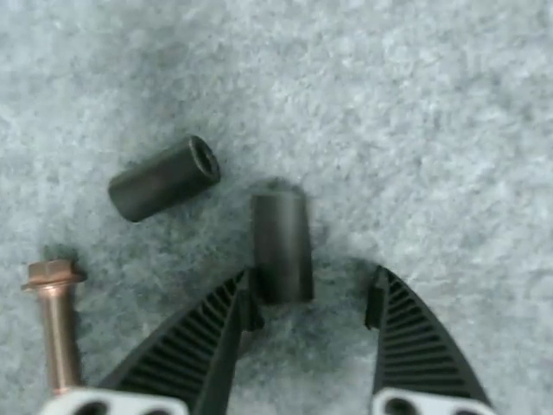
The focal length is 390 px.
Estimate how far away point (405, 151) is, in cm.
12.0
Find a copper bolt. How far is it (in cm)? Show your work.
Position in the image: (53, 278)
Opposite edges: (46, 262), (81, 383)
Apparent size = √((81 − 46)² + (383 − 262)²) = 126 px
Real size ≈ 4.5 cm
Depth = focal length × real size ÷ apparent size = 390 × 4.5 ÷ 126 = 13.9 cm
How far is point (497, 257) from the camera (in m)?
0.111
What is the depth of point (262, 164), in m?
0.131
